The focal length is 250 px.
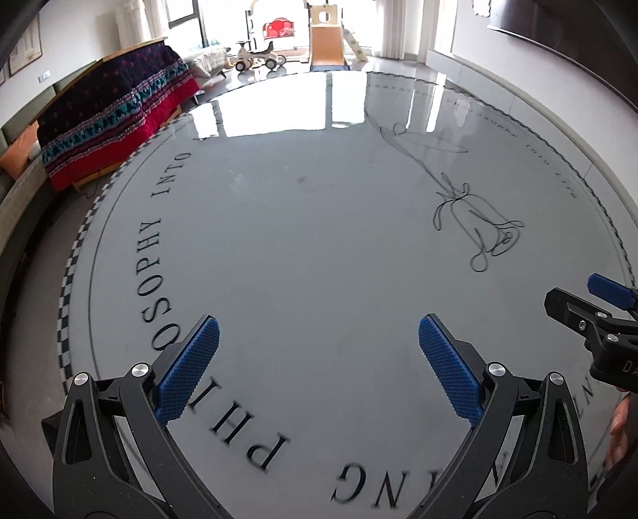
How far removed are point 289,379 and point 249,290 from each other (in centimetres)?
5.5

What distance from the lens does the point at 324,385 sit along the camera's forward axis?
0.105 meters

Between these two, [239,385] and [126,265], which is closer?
[239,385]

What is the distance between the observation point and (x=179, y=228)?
0.546ft

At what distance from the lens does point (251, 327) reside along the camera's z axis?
4.83 inches

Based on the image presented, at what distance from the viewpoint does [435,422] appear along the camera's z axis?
9.0cm

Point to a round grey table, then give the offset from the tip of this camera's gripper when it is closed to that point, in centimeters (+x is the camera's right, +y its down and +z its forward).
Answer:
(319, 240), offset (-0.1, -4.5, 2.5)

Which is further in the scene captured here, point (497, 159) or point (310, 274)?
point (497, 159)

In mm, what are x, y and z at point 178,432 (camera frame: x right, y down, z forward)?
(-73, 90, 85)

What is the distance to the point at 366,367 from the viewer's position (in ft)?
0.360

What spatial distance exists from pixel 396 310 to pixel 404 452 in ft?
0.250

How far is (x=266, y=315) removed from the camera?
0.127 metres

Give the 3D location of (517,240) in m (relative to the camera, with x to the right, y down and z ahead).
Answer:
(0.160, -0.012, 0.153)

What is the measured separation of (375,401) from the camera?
9.9 cm

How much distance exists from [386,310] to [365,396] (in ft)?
0.156

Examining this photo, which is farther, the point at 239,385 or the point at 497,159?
the point at 497,159

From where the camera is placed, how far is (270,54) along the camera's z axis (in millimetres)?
1887

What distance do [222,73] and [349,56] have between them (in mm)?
1493
